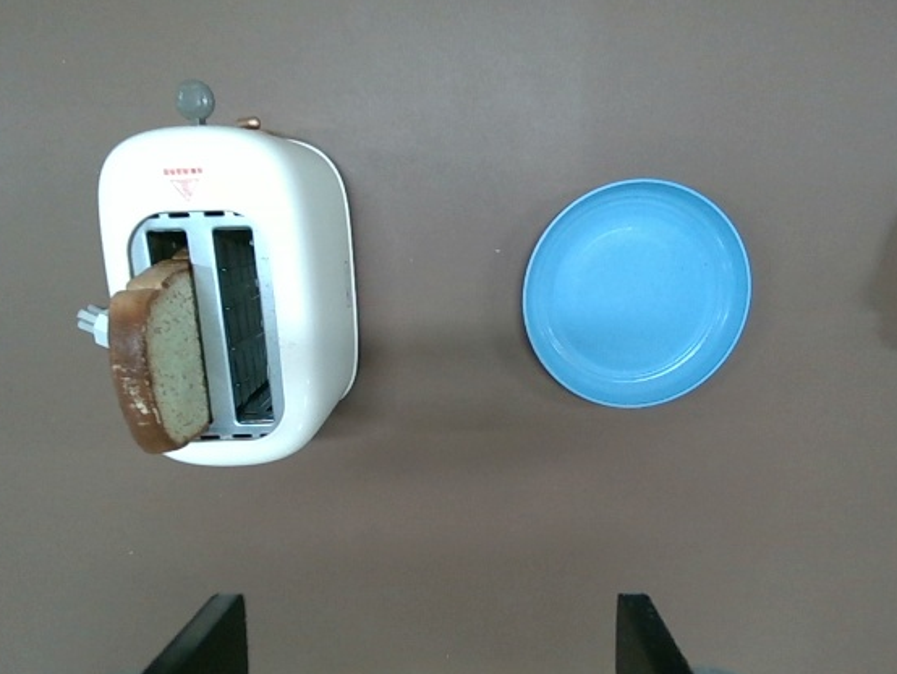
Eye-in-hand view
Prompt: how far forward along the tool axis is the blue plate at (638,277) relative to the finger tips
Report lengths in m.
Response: 0.404 metres in the pointing direction.

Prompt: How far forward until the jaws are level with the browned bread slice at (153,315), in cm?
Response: That'd be 18.9 centimetres.

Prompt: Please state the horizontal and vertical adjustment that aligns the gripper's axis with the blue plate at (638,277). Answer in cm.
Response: It's 15.6 centimetres to the right and 10.9 centimetres up.

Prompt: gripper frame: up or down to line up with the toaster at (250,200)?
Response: In the gripper's frame, pointing straight at the toaster at (250,200) requires the gripper to move up.

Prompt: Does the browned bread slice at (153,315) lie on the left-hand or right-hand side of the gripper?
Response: Looks like left.

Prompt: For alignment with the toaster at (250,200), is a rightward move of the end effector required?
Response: No

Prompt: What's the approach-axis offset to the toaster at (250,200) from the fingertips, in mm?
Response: About 234 millimetres.

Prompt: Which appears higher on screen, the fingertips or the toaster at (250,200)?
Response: The toaster at (250,200) is higher in the camera image.

